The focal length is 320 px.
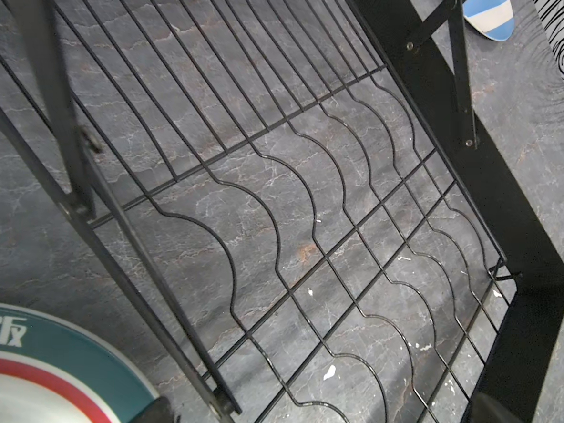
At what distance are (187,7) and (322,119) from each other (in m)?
0.121

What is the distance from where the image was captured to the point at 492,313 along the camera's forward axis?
0.299 m

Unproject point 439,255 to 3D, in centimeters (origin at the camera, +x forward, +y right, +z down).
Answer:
(28.6, 15.0, 4.0)

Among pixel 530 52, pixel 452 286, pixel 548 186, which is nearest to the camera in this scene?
pixel 452 286

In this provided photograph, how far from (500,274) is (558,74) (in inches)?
19.23

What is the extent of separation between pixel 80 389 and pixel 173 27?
0.695 feet

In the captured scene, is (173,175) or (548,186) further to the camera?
(548,186)

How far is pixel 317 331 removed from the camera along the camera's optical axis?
8.61 inches

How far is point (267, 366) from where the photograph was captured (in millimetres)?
203

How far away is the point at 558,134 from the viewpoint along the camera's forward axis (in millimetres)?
487

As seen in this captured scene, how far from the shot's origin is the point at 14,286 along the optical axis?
17.3 centimetres

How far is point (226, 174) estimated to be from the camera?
22.4 centimetres

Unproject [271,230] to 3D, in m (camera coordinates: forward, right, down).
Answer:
(0.226, -0.006, 0.013)

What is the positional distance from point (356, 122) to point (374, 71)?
0.206 ft

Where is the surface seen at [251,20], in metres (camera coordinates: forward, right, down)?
(0.268, -0.022, -0.143)

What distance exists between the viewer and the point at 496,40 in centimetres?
47.1

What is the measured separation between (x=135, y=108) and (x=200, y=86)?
0.045 meters

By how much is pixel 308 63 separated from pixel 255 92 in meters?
0.065

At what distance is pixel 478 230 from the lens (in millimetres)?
324

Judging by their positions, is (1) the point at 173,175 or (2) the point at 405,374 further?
(2) the point at 405,374

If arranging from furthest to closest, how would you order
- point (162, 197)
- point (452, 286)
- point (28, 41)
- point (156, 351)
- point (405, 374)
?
point (452, 286) → point (405, 374) → point (162, 197) → point (156, 351) → point (28, 41)

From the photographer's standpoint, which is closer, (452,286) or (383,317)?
(383,317)

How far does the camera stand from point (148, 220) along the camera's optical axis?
201 millimetres
